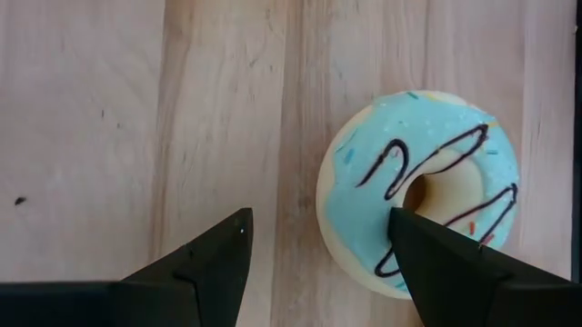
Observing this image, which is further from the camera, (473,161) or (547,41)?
(547,41)

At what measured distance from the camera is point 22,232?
0.096 meters

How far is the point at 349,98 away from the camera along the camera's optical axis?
134 millimetres

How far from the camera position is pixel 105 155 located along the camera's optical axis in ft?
0.340

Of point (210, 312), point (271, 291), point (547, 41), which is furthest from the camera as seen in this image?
point (547, 41)

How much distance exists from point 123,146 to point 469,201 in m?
0.129

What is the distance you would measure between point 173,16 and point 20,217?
0.087 meters

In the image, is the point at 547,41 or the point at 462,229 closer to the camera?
the point at 462,229

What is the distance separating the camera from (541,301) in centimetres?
4.8

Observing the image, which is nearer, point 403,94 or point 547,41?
point 403,94

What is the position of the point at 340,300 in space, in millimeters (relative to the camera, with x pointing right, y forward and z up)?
(21, 132, -60)

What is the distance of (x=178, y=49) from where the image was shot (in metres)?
0.111

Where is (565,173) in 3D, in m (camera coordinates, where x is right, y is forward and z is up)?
(0.169, 0.181, -0.005)

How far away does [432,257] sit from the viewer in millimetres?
79

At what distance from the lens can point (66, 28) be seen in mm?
100

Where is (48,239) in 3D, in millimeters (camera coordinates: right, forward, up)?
(-82, 98, -25)

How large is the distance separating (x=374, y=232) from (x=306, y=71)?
0.239ft

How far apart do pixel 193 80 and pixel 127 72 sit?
0.074ft

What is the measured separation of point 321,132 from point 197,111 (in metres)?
0.052

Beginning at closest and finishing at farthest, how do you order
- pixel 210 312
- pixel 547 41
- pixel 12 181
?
pixel 210 312 < pixel 12 181 < pixel 547 41

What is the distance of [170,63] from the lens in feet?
0.363

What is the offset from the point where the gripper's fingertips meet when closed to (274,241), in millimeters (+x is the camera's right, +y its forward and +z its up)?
(-18, 13, -12)

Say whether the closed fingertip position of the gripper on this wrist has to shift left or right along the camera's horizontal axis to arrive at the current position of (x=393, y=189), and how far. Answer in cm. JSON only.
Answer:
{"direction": "right", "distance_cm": 2.5}

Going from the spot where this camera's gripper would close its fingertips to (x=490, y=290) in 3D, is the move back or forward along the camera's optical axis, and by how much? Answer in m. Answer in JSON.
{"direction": "back", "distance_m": 0.050}

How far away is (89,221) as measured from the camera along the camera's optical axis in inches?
4.01

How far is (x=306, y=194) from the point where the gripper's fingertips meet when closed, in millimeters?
19
